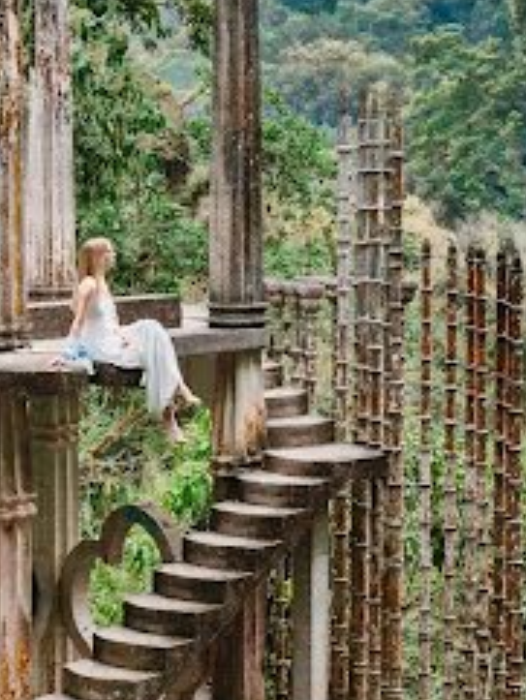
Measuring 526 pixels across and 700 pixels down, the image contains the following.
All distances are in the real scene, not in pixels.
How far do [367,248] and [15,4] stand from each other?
6.37 ft

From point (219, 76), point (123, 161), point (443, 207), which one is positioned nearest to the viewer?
point (219, 76)

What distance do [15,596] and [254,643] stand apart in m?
1.28

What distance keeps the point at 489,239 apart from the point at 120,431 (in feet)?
44.4

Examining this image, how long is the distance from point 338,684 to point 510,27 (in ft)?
96.3

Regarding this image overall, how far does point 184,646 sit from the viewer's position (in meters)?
6.54

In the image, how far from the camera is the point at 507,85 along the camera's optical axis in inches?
1250

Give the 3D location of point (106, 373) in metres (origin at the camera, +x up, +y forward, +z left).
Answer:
(-0.08, 6.26, 0.56)

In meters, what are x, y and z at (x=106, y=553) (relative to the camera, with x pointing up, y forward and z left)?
(-0.77, 6.71, 0.60)

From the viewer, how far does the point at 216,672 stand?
7.38 metres

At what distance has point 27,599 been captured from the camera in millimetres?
6488

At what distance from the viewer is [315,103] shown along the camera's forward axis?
35.3 metres

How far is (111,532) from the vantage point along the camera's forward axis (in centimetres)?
690

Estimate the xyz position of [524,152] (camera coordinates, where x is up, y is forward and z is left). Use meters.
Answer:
(3.51, 31.59, -4.63)

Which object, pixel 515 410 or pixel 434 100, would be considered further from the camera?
pixel 434 100

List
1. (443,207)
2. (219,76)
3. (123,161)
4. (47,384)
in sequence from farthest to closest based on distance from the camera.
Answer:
(443,207) > (123,161) > (219,76) > (47,384)

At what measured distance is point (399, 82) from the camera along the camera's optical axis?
34579mm

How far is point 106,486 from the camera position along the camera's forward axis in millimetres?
13998

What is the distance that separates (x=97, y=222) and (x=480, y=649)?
626 cm

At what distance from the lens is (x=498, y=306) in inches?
289

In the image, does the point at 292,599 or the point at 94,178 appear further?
the point at 94,178

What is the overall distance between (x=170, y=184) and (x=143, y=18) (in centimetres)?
293

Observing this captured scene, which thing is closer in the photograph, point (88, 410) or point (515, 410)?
point (515, 410)
